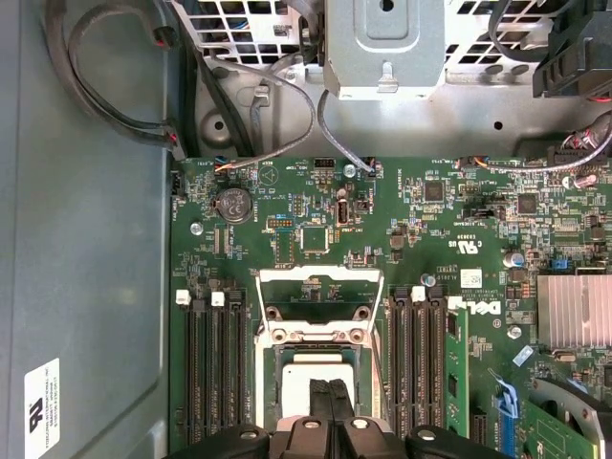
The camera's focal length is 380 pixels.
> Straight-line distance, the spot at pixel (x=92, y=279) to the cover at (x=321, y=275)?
4.9 inches
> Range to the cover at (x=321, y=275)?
9.1 inches
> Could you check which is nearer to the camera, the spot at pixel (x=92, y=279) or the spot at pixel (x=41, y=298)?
The spot at pixel (x=41, y=298)
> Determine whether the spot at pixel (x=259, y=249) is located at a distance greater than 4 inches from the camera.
Yes
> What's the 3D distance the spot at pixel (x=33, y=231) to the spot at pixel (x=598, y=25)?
9.2 inches
